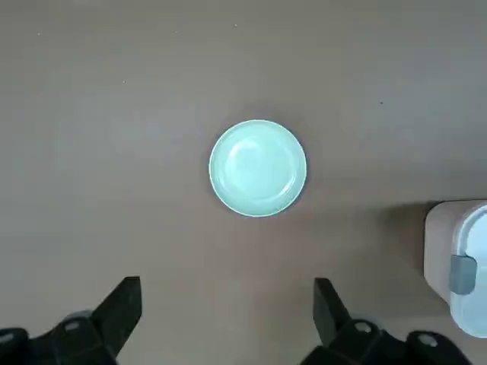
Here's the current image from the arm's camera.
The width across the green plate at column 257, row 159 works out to 200 millimeters.
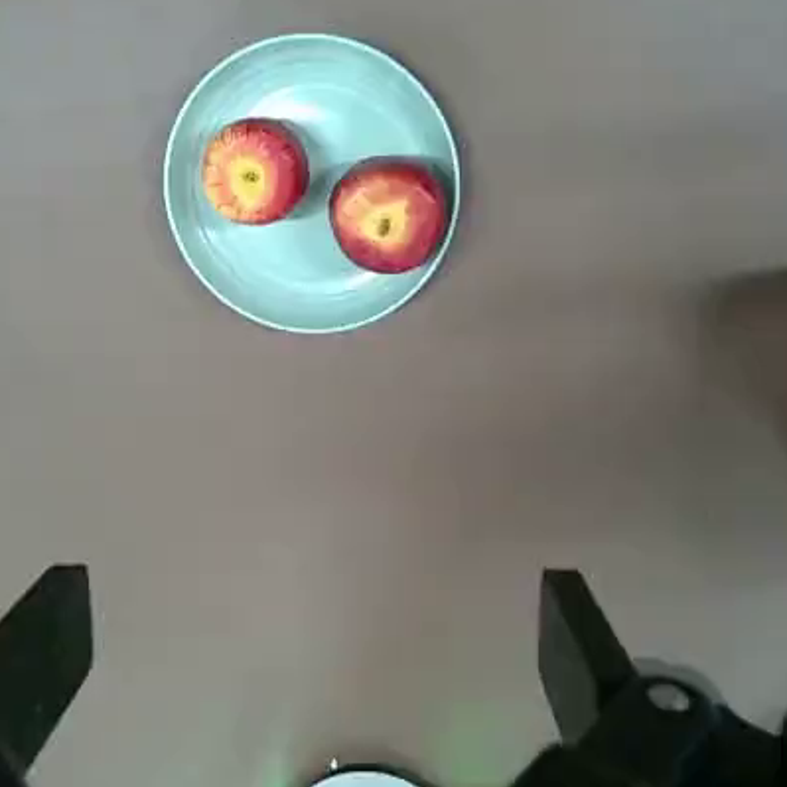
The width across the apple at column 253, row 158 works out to 64 millimeters.
